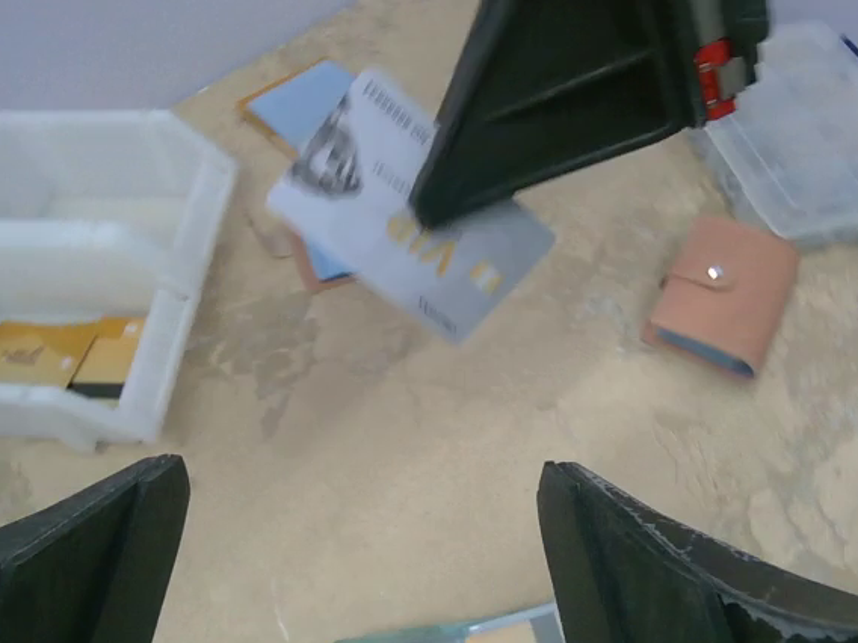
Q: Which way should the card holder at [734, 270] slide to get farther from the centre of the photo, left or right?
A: right
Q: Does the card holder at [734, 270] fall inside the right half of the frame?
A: yes
